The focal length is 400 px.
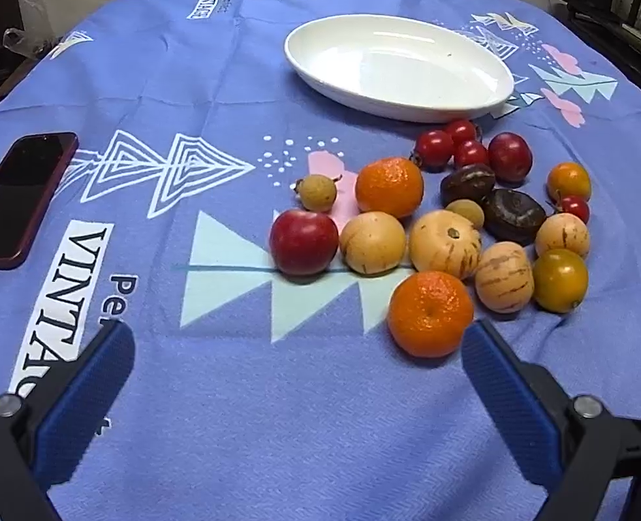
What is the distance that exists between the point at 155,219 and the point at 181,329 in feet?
0.286

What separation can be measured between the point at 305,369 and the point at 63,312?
0.475ft

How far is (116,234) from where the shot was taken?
9.52 inches

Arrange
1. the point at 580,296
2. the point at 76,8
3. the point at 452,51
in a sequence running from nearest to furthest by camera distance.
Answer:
the point at 580,296, the point at 452,51, the point at 76,8

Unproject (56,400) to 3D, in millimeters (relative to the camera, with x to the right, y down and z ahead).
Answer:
(-54, 31, 67)

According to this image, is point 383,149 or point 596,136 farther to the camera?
point 596,136

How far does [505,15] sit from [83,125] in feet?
2.269

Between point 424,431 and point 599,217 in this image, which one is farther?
point 599,217

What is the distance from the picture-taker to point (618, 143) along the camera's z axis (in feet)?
1.157

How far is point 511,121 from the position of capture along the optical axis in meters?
0.363

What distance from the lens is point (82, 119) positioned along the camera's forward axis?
324 mm

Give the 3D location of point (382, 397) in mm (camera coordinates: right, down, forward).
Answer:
(31, 69, 192)

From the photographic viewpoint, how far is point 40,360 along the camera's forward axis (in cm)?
17.9

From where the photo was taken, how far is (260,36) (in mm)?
457

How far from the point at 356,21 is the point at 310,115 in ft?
0.684

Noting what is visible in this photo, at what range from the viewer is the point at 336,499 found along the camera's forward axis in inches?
6.22

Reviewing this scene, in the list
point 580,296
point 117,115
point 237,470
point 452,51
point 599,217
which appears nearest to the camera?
point 237,470

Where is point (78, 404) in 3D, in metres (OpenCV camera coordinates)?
(-0.052, 0.034, 0.073)

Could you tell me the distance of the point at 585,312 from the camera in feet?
0.721

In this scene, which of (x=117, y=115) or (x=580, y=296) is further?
(x=117, y=115)

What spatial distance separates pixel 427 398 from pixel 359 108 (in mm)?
244

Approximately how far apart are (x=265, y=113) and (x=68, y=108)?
0.695 feet

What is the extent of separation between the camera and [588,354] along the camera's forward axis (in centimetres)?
20.0
